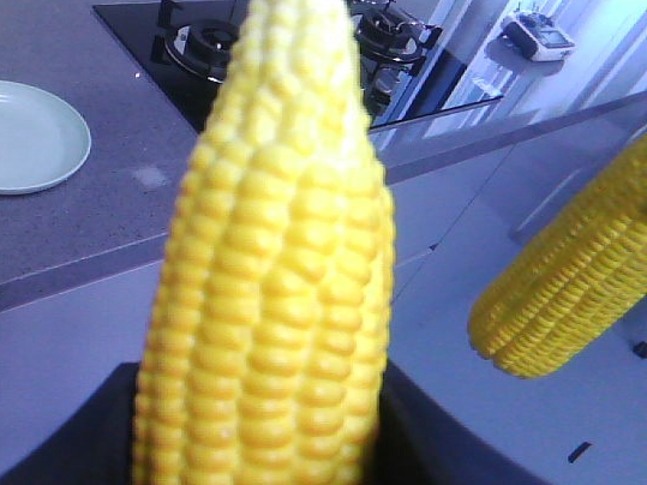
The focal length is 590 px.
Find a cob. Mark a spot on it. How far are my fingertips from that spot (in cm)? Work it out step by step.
Where the fingertips would meet: pixel (251, 392), depth ≈ 12.0 cm
Cob: pixel (264, 358), depth ≈ 8.7 cm
Ahead = object depth - fingertip depth = 8.7 - 12.0 = -3.3 cm
Right of the fingertips ≈ 0.2 cm
Down from the fingertips ≈ -1.3 cm
Distance = √(ahead² + right² + down²) = √((-3.3)² + 0.2² + (-1.3)²) = 3.6 cm
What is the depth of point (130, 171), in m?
0.744
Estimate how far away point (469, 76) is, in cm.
123.9
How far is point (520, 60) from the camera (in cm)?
138.5
